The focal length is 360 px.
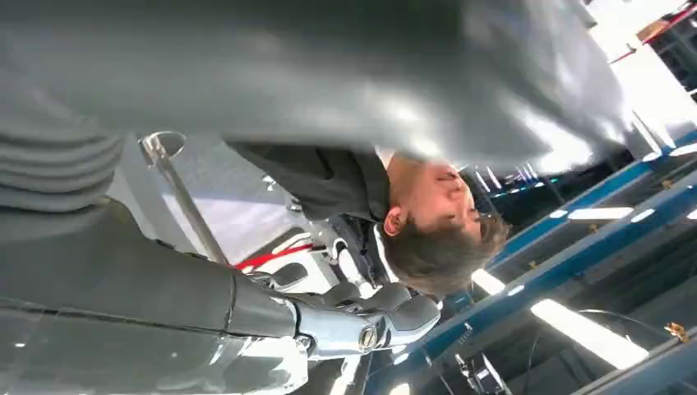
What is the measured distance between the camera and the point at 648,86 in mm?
5285
